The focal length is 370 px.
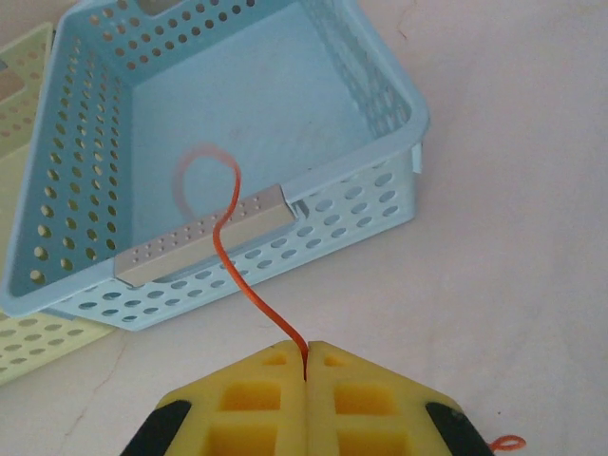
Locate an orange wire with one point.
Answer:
(286,328)

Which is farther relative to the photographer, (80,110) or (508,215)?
(80,110)

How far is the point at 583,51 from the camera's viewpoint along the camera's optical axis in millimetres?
229

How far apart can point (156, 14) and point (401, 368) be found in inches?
13.85

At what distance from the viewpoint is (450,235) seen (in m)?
0.202

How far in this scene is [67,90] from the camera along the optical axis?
0.926 ft

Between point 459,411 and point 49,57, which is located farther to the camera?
point 49,57

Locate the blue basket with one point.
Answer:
(351, 204)

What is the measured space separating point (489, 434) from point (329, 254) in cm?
11.6

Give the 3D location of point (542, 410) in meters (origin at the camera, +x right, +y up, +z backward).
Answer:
(0.100, -0.076, -0.154)

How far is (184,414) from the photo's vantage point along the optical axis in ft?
0.199

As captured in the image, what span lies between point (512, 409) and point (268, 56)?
30.8 cm

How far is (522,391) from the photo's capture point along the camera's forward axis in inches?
6.26

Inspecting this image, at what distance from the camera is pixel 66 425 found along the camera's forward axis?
0.743 ft

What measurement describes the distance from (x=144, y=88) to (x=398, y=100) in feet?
0.982

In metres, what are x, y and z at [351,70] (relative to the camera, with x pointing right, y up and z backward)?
(0.032, 0.101, -0.238)

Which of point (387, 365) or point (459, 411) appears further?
point (387, 365)

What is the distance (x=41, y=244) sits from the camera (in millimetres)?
199

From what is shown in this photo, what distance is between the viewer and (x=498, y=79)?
241mm
